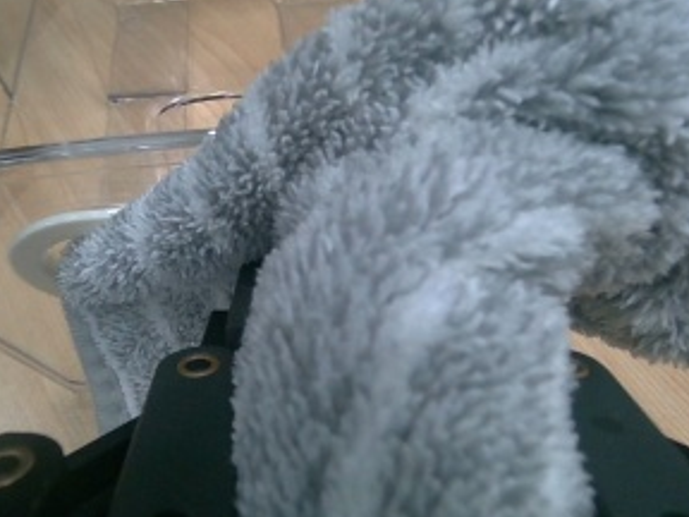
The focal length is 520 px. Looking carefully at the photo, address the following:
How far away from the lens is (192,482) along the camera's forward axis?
0.195 ft

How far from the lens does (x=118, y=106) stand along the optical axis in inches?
10.57

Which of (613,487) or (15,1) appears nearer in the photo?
(613,487)

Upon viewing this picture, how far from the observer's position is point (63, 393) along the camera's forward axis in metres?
0.200

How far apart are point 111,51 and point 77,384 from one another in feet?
0.626

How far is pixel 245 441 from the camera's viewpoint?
6.4 cm

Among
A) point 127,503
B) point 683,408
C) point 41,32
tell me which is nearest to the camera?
point 127,503

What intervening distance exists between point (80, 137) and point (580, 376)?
259 mm

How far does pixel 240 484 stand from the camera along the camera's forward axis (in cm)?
6.1

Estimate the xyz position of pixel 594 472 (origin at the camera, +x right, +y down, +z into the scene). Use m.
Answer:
(0.029, 0.025, 0.063)

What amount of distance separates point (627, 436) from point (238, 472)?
5.0cm

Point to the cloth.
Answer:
[467,204]

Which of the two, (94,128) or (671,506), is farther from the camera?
(94,128)

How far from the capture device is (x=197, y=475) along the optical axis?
60mm

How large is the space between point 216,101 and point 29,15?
0.446ft

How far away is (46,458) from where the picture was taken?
6.3cm

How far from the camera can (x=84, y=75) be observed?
0.276 m

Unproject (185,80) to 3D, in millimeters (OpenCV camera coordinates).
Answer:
(-88, -99, 280)
